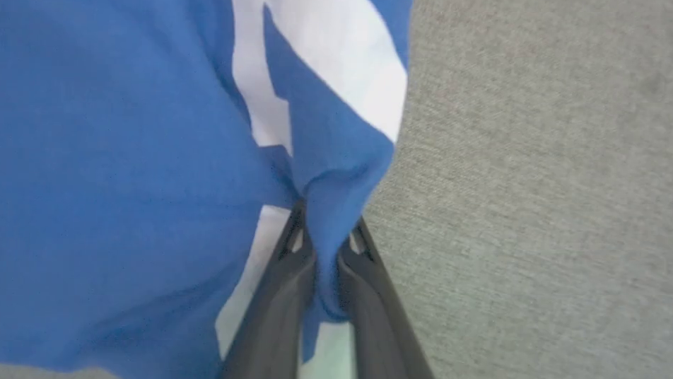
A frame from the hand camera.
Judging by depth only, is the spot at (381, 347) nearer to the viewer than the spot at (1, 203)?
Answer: Yes
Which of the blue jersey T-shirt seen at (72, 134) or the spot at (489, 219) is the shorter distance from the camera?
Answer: blue jersey T-shirt seen at (72, 134)
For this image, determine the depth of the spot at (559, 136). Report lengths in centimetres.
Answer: 12.3
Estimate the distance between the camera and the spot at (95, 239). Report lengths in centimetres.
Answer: 10.8
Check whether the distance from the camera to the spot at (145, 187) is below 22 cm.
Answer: Yes
